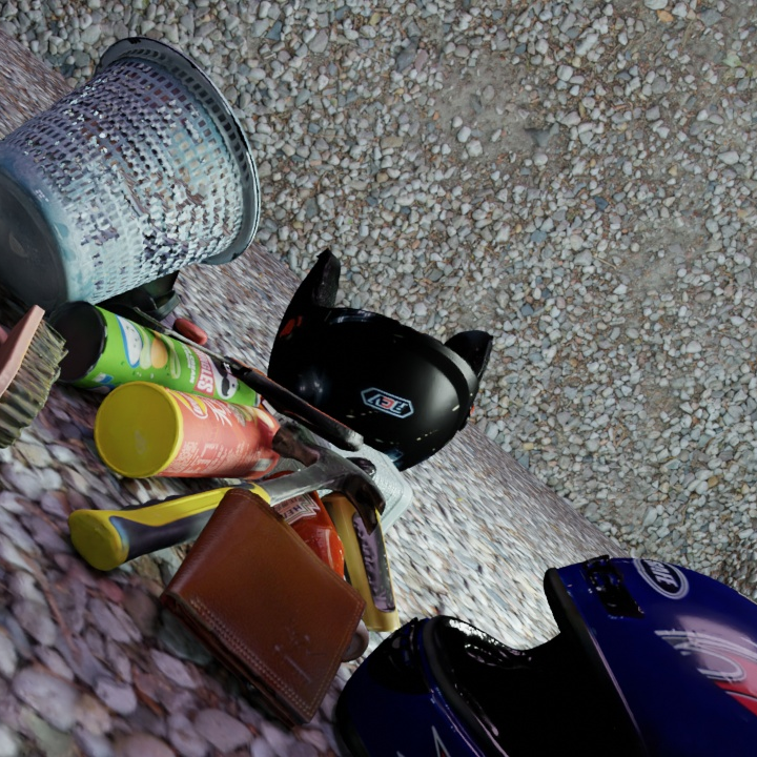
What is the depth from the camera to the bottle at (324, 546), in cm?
76.0
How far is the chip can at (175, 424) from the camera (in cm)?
79.6
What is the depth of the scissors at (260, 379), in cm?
84.0
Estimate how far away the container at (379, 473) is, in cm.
95.4
